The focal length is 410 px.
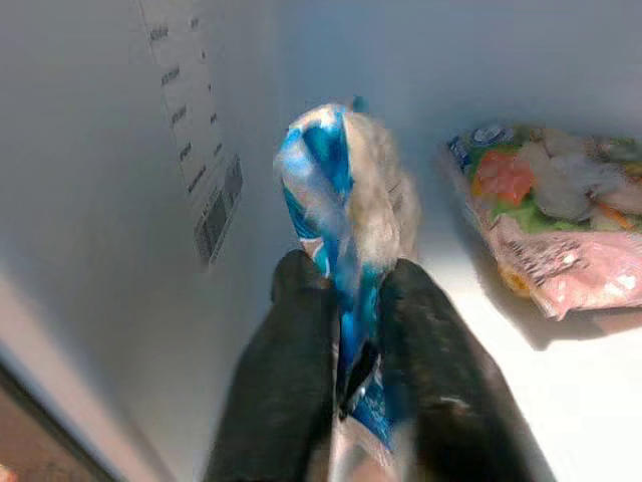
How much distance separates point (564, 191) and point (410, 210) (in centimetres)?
12.4

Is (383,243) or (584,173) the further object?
(584,173)

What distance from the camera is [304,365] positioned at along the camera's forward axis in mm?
62

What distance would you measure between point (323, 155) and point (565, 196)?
14.8 centimetres

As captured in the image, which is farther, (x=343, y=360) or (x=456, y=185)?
(x=456, y=185)

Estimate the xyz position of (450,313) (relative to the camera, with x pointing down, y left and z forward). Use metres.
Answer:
(0.014, -0.023, 0.072)

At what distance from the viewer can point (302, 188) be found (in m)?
0.083

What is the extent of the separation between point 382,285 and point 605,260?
4.47 inches

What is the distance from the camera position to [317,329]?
0.224 ft

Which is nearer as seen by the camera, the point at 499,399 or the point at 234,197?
the point at 499,399

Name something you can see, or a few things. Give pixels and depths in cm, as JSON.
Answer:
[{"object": "blue-and-white packet", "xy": [346, 201], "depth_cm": 8.3}]

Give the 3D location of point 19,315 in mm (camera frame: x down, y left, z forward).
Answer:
(12, 47, 63)

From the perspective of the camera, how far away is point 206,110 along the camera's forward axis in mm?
133

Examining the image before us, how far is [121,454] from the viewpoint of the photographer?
3.36 inches

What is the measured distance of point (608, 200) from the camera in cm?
18.2

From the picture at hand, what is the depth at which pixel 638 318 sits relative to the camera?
0.160m

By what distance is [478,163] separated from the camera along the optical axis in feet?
0.694

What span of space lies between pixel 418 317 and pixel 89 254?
0.060 metres
